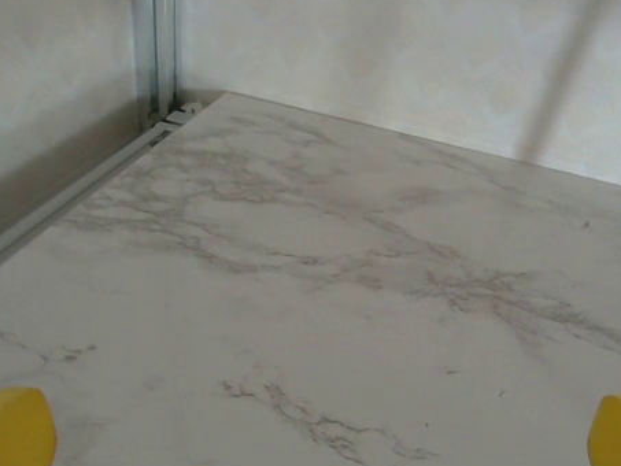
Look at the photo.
The metal frame rail at pixel x=18, y=230 is at a depth of 0.337 m.
The surface at x=158, y=162 is at a depth of 0.400 m.
The surface at x=322, y=59 is at a depth of 0.490 m.
